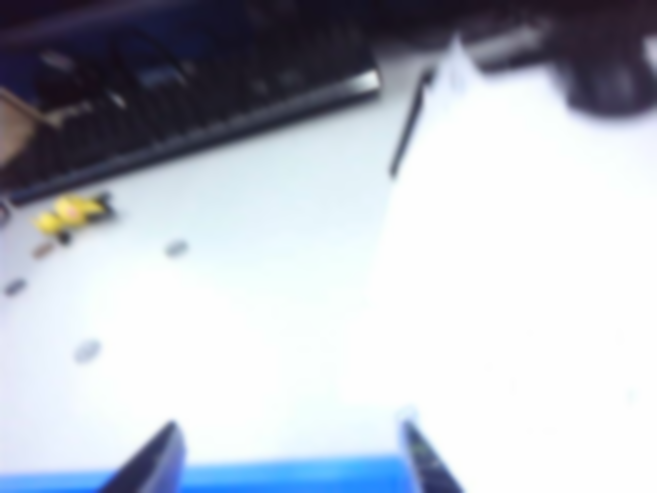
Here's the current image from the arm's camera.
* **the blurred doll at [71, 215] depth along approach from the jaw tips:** 0.322 meters.
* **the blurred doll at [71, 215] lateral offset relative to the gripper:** 0.244 meters to the left.
